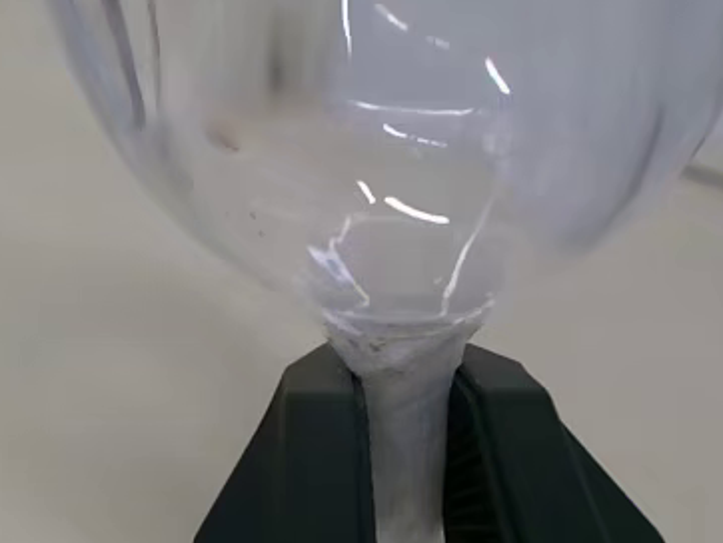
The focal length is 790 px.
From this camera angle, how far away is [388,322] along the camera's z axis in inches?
2.94

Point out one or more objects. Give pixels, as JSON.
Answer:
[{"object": "wine glass", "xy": [414, 52]}]

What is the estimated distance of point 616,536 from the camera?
6.5 cm

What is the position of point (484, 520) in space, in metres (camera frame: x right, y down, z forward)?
(0.011, 0.022, 0.069)

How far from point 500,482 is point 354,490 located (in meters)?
0.013

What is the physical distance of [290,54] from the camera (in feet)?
0.299

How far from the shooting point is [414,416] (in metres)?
0.083

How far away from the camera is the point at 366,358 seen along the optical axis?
0.255 feet

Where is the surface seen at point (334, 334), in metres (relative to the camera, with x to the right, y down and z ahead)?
(-0.003, 0.006, 0.075)

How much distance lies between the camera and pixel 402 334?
73mm

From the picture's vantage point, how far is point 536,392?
0.079m

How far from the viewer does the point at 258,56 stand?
0.093 meters
